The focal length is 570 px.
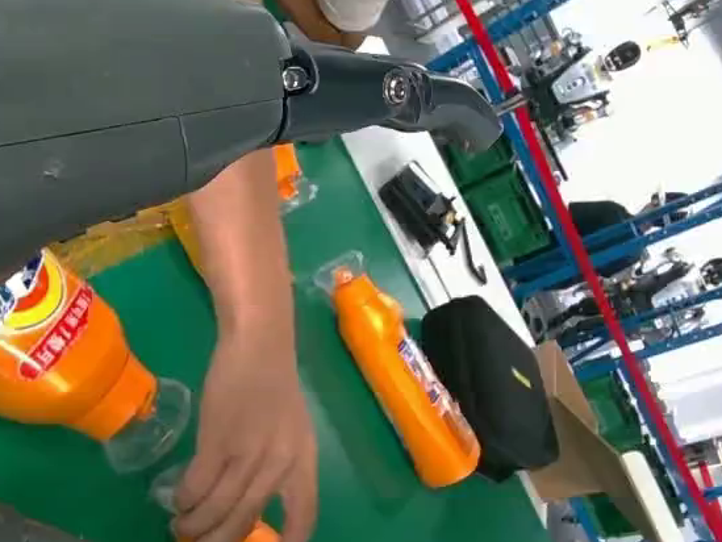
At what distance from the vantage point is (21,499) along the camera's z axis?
306 mm

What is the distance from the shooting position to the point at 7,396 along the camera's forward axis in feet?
0.949

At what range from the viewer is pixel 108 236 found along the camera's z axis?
428mm

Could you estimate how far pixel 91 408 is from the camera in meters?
0.319

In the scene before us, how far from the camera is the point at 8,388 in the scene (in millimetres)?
287

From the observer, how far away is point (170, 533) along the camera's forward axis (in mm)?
374

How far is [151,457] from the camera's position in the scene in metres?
0.372
